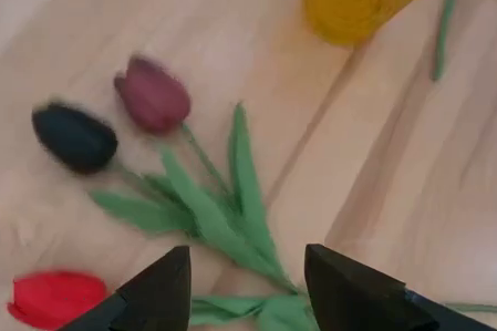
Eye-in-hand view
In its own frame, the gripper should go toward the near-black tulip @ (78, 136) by 8.3 centimeters left and 2.2 centimeters up.
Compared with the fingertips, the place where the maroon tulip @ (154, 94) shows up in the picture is higher.
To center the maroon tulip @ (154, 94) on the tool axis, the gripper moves 4.5 centimeters left and 4.3 centimeters up.
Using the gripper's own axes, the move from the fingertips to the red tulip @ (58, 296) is 8.9 centimeters left, 5.3 centimeters down and 5.9 centimeters forward.
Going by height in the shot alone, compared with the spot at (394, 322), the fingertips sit higher.
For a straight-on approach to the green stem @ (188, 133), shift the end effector 2.6 centimeters left and 1.7 centimeters up.
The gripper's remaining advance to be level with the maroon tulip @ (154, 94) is 12.3 centimeters.
